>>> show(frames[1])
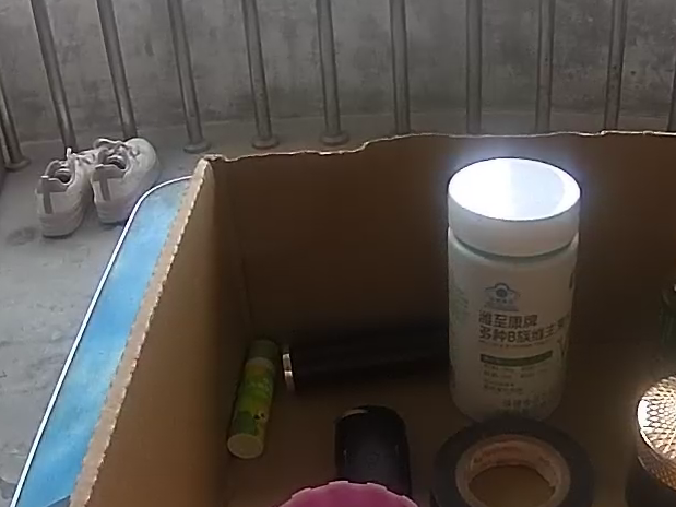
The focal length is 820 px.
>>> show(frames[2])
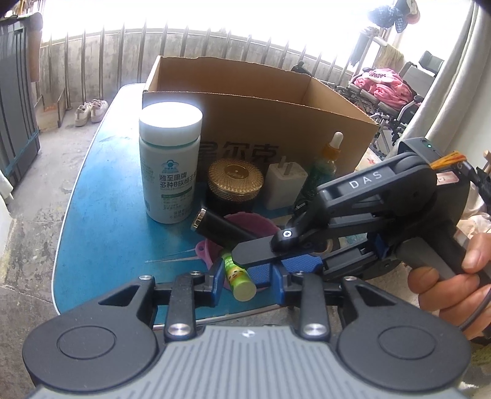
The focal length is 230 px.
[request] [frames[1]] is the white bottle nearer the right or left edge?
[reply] right
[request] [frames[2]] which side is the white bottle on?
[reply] left
